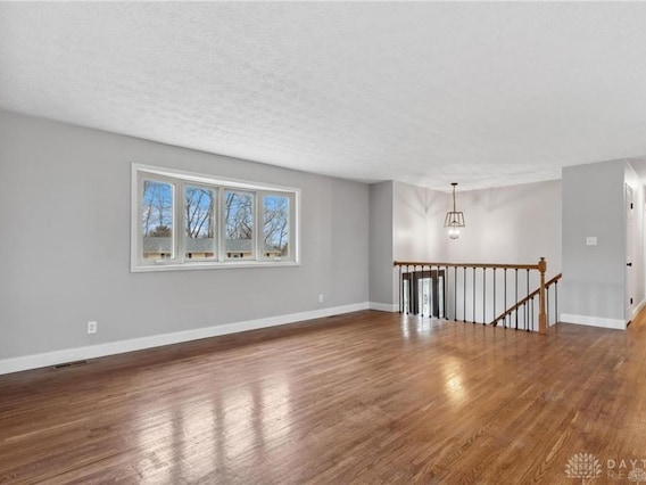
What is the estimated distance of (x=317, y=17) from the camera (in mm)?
2080

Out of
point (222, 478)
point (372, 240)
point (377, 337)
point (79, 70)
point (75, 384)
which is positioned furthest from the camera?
point (372, 240)

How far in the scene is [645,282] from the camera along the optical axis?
771cm

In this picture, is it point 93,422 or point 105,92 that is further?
point 105,92

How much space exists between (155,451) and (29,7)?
2.61 meters

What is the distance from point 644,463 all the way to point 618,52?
8.25 feet

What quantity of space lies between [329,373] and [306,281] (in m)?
2.82

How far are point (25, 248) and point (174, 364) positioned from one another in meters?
1.83

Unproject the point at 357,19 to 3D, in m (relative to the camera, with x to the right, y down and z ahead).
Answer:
(0.20, -1.26, 2.09)

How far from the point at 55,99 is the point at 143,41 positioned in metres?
1.54

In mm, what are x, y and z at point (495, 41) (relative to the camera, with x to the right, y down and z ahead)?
(1079, -1255, 2276)

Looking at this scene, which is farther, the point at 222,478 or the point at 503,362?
the point at 503,362

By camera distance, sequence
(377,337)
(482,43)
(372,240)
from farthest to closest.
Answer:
(372,240) → (377,337) → (482,43)

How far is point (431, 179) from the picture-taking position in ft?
22.8

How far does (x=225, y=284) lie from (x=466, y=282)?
586cm

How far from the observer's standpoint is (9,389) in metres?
3.23

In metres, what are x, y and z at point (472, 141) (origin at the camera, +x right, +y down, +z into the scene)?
(1.84, -1.23, 4.47)

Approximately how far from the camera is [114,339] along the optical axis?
4248mm

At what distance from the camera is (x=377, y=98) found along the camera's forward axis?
3195 millimetres

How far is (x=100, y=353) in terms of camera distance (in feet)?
13.6

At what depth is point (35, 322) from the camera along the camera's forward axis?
3762 mm

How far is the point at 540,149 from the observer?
4.80 metres

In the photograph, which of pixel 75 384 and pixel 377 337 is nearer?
pixel 75 384
